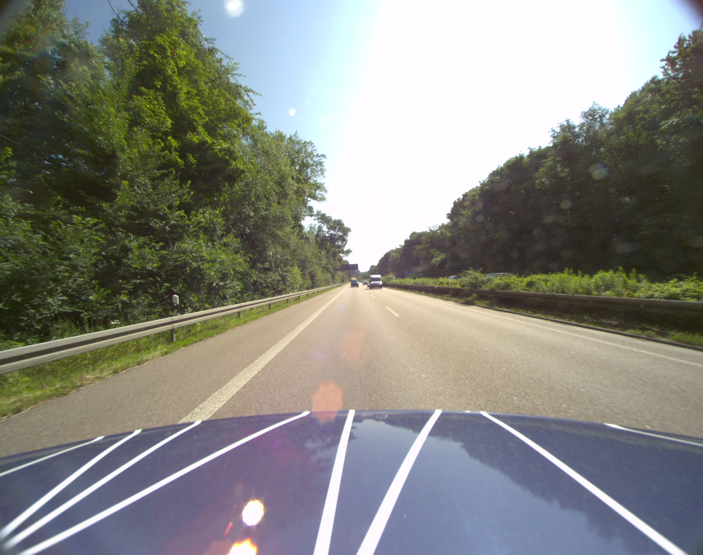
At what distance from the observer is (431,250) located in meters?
79.9

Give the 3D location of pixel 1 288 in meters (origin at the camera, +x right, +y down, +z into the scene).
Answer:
(-6.04, 0.19, 4.42)

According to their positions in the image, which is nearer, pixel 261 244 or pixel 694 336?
pixel 694 336

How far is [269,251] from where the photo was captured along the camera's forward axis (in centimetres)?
1560

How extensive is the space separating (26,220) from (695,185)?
1334 inches

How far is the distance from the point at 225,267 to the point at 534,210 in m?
43.0

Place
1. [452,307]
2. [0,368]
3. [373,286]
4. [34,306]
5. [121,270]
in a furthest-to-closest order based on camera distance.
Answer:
[373,286] > [452,307] > [121,270] > [34,306] > [0,368]

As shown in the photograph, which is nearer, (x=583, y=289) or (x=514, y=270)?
(x=583, y=289)

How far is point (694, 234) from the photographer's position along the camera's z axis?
1801cm

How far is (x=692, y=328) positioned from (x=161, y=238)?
14532 millimetres

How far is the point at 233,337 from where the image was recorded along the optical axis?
8.07 m

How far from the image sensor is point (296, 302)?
65.8 ft

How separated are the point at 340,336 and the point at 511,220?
131 feet

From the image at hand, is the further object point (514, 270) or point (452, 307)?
point (514, 270)

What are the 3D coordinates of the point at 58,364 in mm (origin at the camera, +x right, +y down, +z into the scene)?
(-4679, 1396, 4078)

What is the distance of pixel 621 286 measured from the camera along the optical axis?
760 centimetres

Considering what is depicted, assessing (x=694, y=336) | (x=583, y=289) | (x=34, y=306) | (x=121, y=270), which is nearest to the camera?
(x=34, y=306)

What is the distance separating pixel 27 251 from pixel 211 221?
290 inches

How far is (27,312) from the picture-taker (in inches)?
184

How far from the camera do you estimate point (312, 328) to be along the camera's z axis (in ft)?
30.5

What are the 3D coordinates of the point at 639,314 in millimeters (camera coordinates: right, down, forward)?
(7049, 919, 6217)

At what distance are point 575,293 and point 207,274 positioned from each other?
1262 cm

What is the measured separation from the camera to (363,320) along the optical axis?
10406 millimetres
